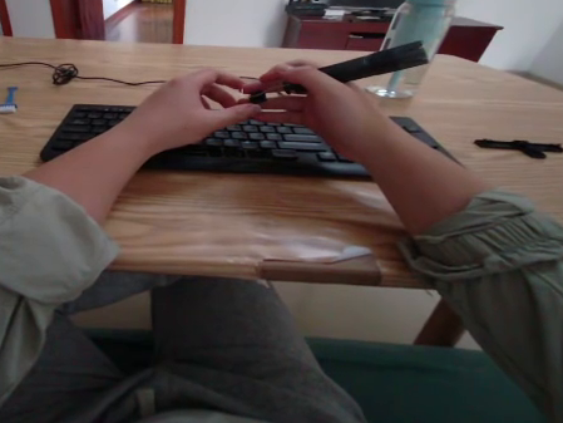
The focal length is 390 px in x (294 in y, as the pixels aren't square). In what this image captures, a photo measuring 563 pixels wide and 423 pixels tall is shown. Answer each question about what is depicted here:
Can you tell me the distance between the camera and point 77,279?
0.227m

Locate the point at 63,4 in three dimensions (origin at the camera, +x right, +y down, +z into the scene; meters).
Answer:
(-1.408, -1.782, 2.006)

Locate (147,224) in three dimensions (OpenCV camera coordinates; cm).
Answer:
(-10.6, 1.6, 30.7)

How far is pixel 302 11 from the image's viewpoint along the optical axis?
2.196 metres

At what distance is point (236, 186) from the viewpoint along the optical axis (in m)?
0.366

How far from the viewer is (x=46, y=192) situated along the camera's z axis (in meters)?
0.211

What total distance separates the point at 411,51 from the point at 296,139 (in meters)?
0.162

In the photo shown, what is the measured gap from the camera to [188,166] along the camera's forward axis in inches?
14.49

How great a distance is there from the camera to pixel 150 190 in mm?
339

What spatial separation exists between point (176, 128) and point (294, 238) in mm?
147

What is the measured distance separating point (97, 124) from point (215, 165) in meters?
0.148

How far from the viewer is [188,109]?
0.997 ft

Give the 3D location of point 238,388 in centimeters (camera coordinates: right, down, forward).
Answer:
(-4.8, 21.2, 42.5)

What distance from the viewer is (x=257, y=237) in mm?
324

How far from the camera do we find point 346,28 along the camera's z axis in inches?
89.10
